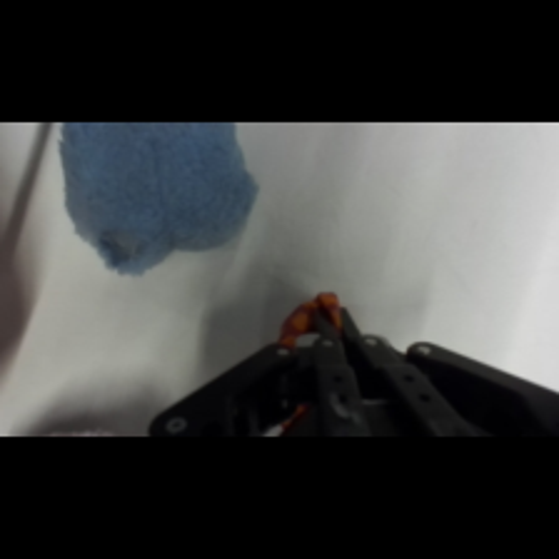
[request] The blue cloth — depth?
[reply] ~10.1 cm.
